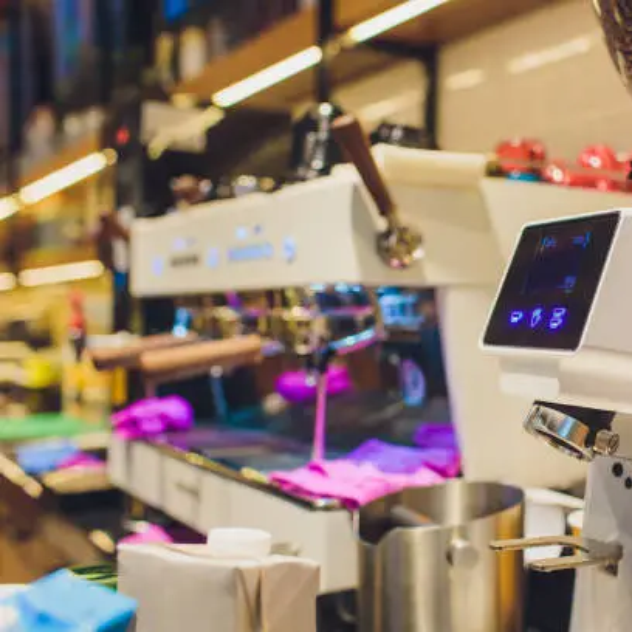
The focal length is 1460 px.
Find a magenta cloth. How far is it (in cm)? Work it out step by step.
Location: (349, 480)
Endpoints: (271, 480), (443, 479)
Size in pixels = √((443 − 271)² + (480 − 479)²) = 172 px
True size ≈ 21.0 cm
Depth = focal length × true size / size in pixels = 1460 × 21.0 / 172 = 178.3 cm
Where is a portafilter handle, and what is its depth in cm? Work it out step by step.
Location: (364, 163)
Endpoints: (343, 116), (408, 265)
Size in pixels = √((408 − 343)² + (265 − 116)²) = 163 px
True size ≈ 18.6 cm
Depth = focal length × true size / size in pixels = 1460 × 18.6 / 163 = 166.6 cm
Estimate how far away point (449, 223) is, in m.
1.793
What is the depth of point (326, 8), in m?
2.379
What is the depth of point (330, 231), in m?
1.721
